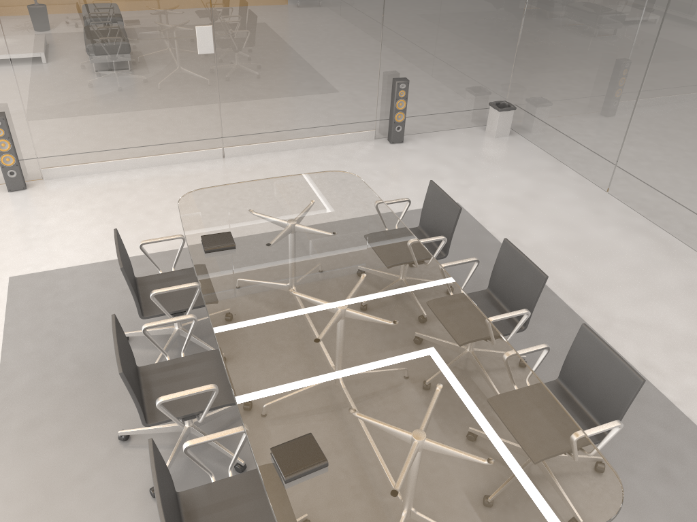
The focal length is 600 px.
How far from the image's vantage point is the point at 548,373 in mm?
3866

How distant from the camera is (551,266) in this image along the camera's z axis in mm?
4879

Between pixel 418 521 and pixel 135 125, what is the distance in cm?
478

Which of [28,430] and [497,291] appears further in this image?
[497,291]

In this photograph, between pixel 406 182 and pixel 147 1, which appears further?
pixel 406 182

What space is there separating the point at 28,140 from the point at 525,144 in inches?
202

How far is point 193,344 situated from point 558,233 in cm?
326

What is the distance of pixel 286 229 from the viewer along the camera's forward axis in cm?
381

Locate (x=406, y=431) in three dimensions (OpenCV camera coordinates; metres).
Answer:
(0.24, 0.72, 2.53)

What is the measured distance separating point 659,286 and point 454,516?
3.31 meters

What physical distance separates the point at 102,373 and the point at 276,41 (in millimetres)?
3601

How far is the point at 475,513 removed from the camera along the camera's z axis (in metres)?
2.23

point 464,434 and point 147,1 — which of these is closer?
point 464,434

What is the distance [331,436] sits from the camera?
2.50 m

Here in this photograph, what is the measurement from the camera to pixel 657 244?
17.1 feet

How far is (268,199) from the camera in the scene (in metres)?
4.11

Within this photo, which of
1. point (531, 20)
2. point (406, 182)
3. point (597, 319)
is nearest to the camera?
point (597, 319)

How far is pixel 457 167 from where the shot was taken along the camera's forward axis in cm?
632

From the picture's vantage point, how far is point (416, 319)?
124 inches

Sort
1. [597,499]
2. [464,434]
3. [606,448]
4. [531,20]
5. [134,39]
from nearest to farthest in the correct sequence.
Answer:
[597,499], [464,434], [606,448], [134,39], [531,20]

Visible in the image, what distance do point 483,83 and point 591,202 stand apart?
204 centimetres

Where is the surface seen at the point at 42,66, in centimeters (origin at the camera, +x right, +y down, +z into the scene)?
(-263, -168, 519)

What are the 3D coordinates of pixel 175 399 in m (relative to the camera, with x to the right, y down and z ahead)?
(-0.86, 0.69, 3.00)
